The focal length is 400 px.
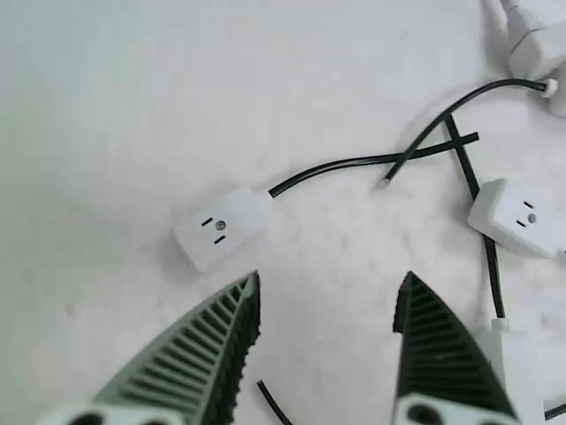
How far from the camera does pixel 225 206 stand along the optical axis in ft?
0.73

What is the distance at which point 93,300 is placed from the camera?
9.13 inches

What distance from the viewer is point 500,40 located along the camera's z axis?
0.28 m

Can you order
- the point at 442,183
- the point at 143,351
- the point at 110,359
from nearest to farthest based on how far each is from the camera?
the point at 143,351 → the point at 110,359 → the point at 442,183

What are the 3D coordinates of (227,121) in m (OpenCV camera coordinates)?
(-0.036, -0.060, 0.259)

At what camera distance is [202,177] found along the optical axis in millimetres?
250

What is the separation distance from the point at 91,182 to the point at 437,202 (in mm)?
215

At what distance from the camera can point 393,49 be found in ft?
0.90

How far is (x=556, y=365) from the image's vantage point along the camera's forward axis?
232 millimetres

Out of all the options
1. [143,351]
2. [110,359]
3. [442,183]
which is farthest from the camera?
[442,183]

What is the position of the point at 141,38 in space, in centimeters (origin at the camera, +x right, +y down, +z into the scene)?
(-9.6, -11.8, 27.0)

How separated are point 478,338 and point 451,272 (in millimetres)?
40

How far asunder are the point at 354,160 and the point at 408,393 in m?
0.18

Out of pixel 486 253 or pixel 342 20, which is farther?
pixel 342 20

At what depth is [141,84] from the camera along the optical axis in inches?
10.33

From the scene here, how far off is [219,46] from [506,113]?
196 mm

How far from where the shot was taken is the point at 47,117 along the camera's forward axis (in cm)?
25.5

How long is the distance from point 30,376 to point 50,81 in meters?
0.18

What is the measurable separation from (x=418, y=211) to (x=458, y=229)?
0.087 feet

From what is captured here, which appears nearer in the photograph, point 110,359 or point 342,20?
point 110,359

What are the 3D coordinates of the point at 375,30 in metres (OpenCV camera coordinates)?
(0.063, -0.126, 0.276)

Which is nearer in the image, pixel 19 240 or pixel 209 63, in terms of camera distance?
pixel 19 240

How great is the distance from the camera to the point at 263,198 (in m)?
0.23
